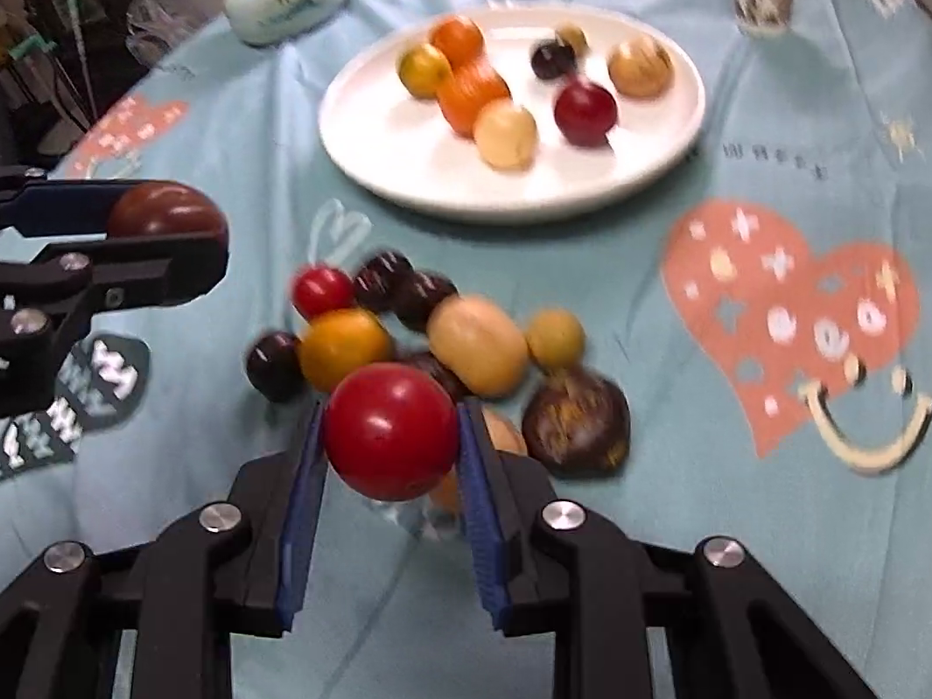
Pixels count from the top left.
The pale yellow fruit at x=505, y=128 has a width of 3.7 centimetres.
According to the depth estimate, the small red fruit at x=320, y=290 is 26.8 centimetres from the camera.
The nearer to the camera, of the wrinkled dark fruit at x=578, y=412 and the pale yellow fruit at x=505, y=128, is the wrinkled dark fruit.
